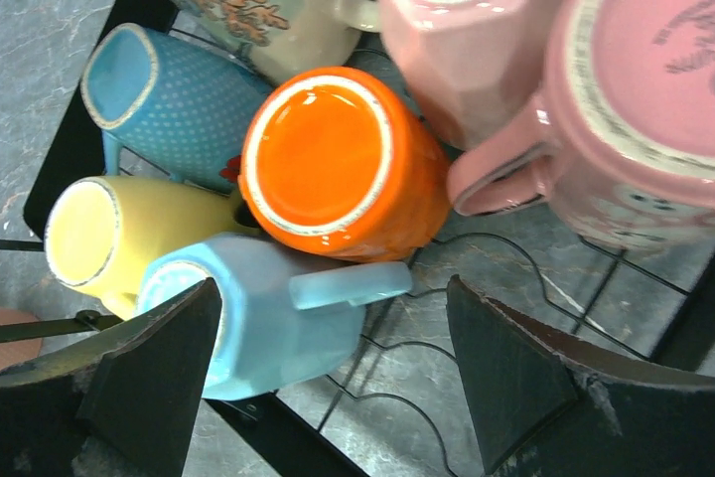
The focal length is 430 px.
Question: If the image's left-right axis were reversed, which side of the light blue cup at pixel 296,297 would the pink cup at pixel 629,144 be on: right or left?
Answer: left

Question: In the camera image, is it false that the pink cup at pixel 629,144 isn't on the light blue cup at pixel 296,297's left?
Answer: no

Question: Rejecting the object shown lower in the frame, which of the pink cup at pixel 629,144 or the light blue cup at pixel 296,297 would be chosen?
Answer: the pink cup

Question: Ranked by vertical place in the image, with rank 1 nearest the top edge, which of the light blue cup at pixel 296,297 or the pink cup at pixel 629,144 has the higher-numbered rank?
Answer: the light blue cup

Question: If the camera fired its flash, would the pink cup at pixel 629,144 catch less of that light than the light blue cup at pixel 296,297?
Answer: no

